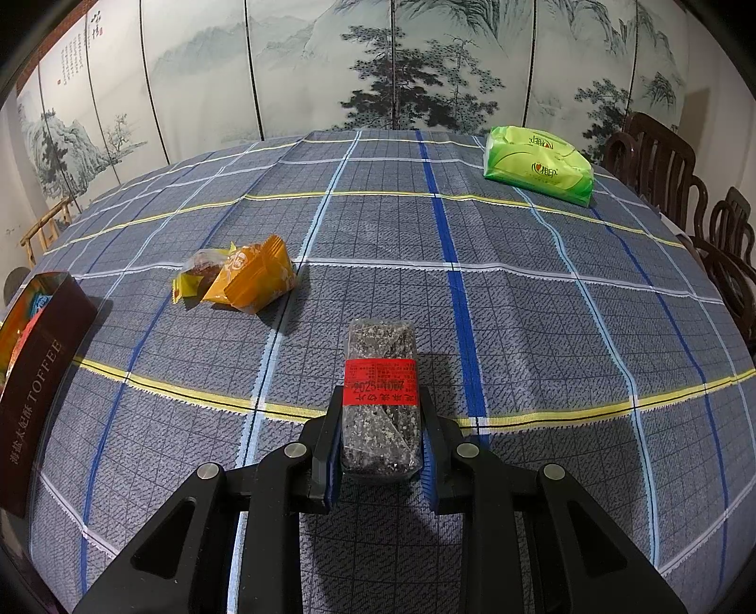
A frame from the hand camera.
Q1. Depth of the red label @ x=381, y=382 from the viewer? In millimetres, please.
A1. Maybe 101 millimetres.

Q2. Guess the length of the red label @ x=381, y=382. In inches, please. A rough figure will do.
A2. It's about 1 inch long.

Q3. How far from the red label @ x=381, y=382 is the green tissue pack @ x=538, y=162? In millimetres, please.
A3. Looks like 309 millimetres.

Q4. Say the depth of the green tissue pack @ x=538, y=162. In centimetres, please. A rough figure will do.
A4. Roughly 26 centimetres.

